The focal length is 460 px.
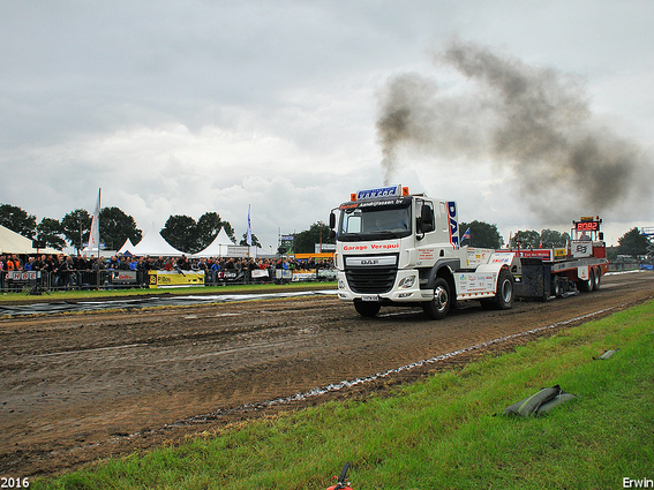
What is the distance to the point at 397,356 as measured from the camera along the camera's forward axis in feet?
24.4

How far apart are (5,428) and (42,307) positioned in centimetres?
1265

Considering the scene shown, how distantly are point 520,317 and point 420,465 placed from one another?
10426 mm

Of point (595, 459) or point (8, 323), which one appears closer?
point (595, 459)

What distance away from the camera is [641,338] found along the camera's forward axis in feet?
24.6

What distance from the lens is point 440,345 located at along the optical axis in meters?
8.42

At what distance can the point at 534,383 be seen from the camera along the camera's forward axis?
527cm

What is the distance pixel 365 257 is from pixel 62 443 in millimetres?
8570

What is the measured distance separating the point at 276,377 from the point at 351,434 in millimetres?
2338

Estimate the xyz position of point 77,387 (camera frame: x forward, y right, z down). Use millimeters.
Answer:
(5524, -2986, 1716)

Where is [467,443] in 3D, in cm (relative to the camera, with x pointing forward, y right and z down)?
(355, 108, 153)

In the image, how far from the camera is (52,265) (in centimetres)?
2234

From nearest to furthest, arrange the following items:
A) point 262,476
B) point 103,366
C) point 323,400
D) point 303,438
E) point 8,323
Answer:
point 262,476 < point 303,438 < point 323,400 < point 103,366 < point 8,323

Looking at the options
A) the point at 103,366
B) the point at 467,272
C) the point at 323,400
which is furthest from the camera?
the point at 467,272

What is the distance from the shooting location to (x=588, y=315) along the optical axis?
12.6m

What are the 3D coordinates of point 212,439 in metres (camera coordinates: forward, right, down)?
(3.88, -0.96, 1.64)

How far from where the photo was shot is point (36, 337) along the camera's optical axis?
897cm

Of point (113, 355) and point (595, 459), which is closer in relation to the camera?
point (595, 459)

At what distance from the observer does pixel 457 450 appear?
3.43m

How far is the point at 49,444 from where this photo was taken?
12.7ft

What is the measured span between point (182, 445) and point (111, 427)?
978 millimetres

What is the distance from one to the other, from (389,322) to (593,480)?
8961 mm

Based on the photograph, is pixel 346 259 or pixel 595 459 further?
pixel 346 259
